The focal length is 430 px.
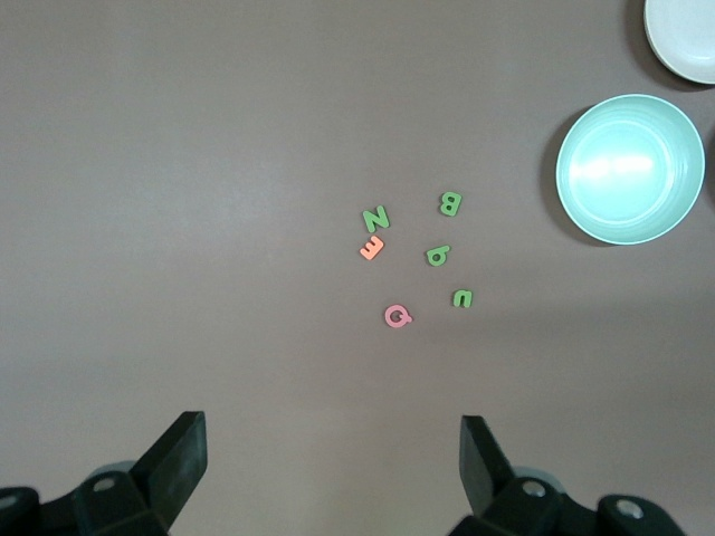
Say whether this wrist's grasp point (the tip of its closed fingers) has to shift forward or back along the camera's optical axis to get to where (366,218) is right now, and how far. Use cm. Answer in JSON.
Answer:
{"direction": "forward", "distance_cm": 44.4}

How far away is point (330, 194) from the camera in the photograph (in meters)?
0.610

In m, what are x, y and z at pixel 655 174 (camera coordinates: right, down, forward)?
(0.409, -0.136, 0.596)

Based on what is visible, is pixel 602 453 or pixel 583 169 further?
pixel 602 453

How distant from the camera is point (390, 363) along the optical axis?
0.636m

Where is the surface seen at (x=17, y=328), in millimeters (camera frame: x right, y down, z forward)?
(-510, 83, 636)

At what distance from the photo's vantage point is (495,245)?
0.615m

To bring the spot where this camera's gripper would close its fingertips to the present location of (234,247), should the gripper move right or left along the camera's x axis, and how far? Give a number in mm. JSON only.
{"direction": "left", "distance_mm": 172}

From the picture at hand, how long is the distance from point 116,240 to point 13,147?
19.0 cm

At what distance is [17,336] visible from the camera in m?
0.638

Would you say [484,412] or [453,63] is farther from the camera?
[484,412]

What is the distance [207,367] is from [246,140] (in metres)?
0.336

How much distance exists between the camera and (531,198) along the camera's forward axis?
1.993 ft

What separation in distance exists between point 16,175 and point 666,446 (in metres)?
1.032

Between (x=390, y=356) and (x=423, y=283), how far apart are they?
0.119m

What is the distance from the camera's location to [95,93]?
0.598 m

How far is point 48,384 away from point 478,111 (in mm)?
746

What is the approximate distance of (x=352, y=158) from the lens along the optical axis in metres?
0.604

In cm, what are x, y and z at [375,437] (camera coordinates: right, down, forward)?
(2.2, 24.7, 64.9)

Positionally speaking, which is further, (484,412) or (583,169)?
(484,412)

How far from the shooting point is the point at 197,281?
0.626m

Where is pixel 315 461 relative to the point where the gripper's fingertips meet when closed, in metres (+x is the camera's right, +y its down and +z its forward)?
(-0.059, 0.225, 0.491)

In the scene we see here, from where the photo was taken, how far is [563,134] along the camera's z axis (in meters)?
0.597

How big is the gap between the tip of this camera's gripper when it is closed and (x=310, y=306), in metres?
0.468

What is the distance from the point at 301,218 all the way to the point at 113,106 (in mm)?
304
